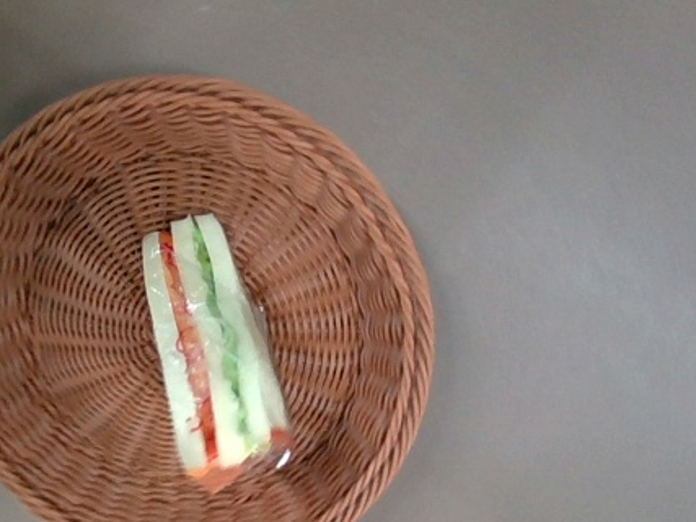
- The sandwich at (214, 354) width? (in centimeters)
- roughly 5.6 cm
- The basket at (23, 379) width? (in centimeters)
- roughly 28.9 cm
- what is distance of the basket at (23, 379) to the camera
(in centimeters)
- roughly 42.4 cm
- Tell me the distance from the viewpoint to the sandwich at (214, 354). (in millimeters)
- roughly 316 mm
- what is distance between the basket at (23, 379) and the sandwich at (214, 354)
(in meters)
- roughly 0.174 m
